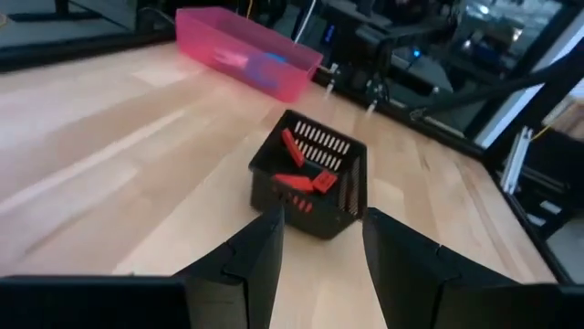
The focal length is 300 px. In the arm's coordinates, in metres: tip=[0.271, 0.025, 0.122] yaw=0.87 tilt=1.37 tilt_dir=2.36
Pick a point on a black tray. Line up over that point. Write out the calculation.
Black tray: pixel (324, 217)
Where the gripper would land: below the image
Gap right in the image ≈ 0.055 m
Gap up in the image ≈ 0.120 m
Image right, in the arm's axes = (cos(yaw), sin(yaw)) = (cos(0.87), sin(0.87)) = (0.645, 0.764)
Image up, in the arm's axes = (-sin(yaw), cos(yaw)) = (-0.764, 0.645)
Move = gap right · image right + gap up · image up = 0.055 · (0.645, 0.764) + 0.120 · (-0.764, 0.645) = (-0.056, 0.119) m
New position = tip + move = (0.271, 0.025) + (-0.056, 0.119) = (0.215, 0.144) m
Length of the move = √((-0.056)² + 0.119²) = 0.132 m
Lined up to begin with (within 0.02 m)? 0.132 ≥ 0.02, so no
